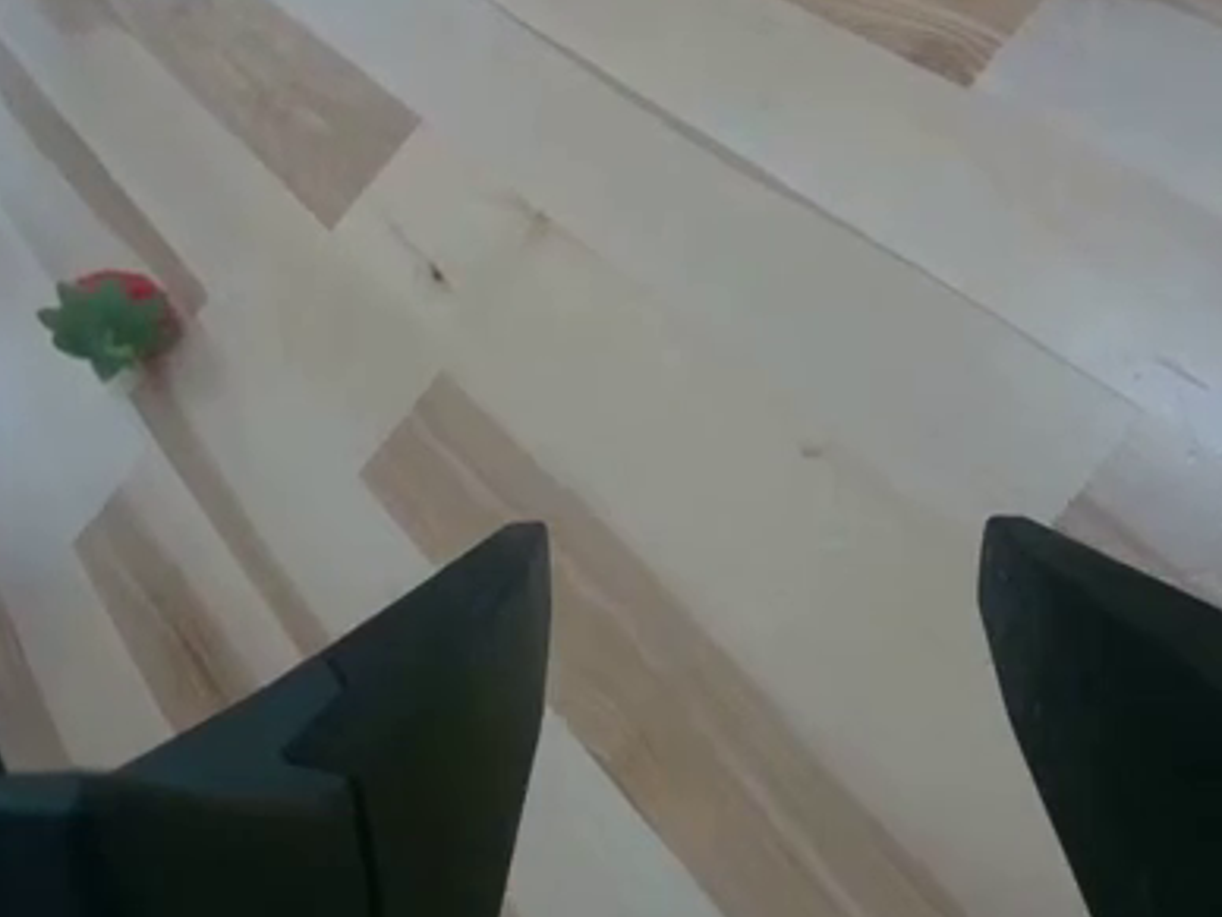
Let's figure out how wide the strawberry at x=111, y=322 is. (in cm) Roughly 3.7 cm.
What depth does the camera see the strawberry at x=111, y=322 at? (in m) Maybe 0.323 m.
